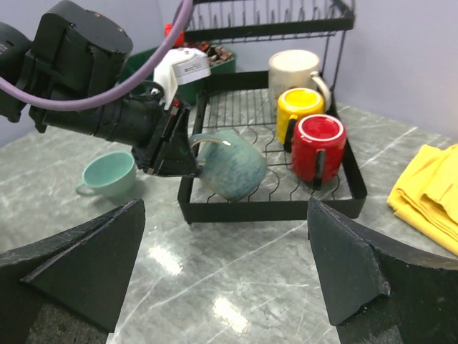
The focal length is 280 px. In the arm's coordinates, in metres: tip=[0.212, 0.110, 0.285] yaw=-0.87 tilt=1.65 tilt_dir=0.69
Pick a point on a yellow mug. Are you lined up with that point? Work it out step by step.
Yellow mug: pixel (298, 103)
Spot straight below the gripper: (256, 342)
Gap right in the image ≈ 0.099 m
Gap up in the image ≈ 0.353 m
Image right, in the arm's axes = (cos(yaw), sin(yaw)) = (cos(-0.87), sin(-0.87)) = (0.645, -0.764)
Image up, in the arm's axes = (-sin(yaw), cos(yaw)) = (0.764, 0.645)
Move = gap right × image right + gap up × image up = 0.099 × (0.645, -0.764) + 0.353 × (0.764, 0.645) = (0.334, 0.152) m
Target = tip + move = (0.212, 0.110) + (0.334, 0.152) = (0.546, 0.262) m
Length of the move = √(0.334² + 0.152²) = 0.367 m
Lined up (within 0.02 m)? 0.367 ≥ 0.02, so no
